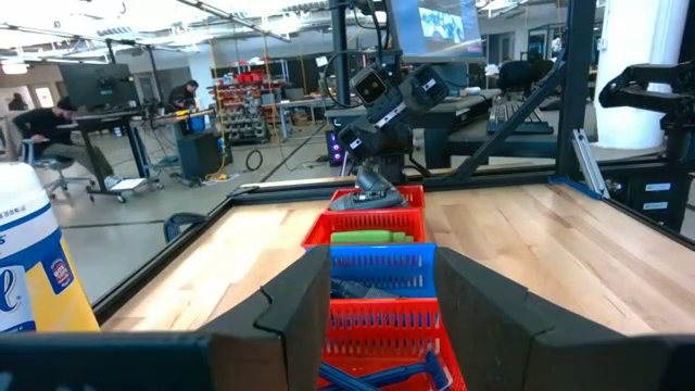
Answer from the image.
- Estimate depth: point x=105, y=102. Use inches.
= 124.6
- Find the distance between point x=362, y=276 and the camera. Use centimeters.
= 39.6
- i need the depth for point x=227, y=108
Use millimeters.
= 4094
